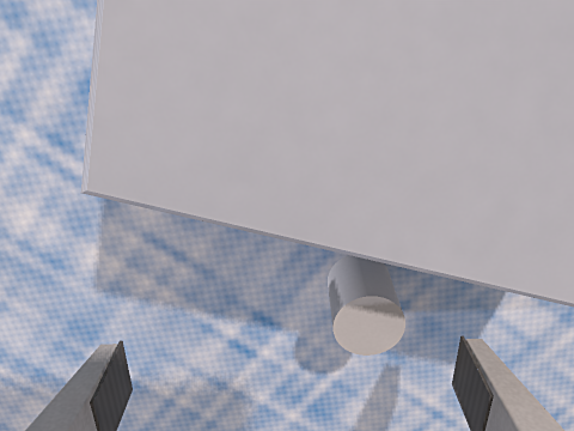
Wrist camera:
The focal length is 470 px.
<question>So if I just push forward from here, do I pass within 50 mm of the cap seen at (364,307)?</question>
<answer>yep</answer>
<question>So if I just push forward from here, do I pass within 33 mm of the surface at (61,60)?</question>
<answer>nope</answer>
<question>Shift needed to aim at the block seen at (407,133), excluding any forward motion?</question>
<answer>Move 16 mm right and 52 mm up.</answer>
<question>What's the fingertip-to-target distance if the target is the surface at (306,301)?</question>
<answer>I estimate 22 mm.</answer>
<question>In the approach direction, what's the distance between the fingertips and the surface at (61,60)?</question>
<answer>Something like 24 mm.</answer>
